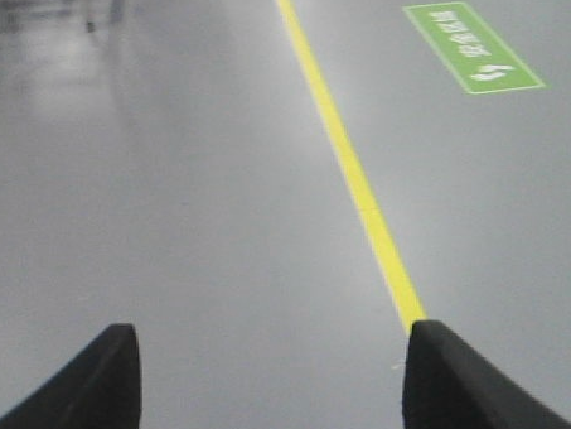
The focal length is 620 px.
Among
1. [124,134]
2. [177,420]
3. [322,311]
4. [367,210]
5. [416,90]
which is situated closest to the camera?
[177,420]

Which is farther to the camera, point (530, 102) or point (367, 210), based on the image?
point (530, 102)

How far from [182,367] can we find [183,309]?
158 millimetres

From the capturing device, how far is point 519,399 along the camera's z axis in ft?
0.294

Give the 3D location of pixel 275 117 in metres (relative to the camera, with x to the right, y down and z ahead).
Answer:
(-0.033, -0.316, 2.028)

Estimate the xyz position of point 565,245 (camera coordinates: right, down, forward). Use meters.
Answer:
(0.685, 0.076, 1.546)

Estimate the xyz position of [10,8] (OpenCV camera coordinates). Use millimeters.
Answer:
(-1236, -929, 2789)

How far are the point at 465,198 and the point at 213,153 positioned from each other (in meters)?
0.743

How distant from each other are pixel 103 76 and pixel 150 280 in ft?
3.623

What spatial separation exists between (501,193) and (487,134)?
0.300 m

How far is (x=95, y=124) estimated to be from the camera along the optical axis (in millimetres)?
2026

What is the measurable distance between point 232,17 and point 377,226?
1455 millimetres

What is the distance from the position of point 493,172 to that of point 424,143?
229 millimetres

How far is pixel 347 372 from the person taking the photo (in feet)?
4.143

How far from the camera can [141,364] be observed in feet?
4.214

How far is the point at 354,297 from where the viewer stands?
1.421 m

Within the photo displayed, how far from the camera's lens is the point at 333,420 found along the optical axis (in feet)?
3.865

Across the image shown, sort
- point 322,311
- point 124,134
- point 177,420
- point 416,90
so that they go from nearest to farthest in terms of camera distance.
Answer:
point 177,420, point 322,311, point 124,134, point 416,90

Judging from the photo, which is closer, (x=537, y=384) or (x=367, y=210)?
(x=537, y=384)

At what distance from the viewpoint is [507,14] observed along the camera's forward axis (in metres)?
2.632

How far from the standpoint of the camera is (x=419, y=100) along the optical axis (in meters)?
2.102

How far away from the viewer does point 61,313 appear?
4.581 ft

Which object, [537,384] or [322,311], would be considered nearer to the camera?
[537,384]
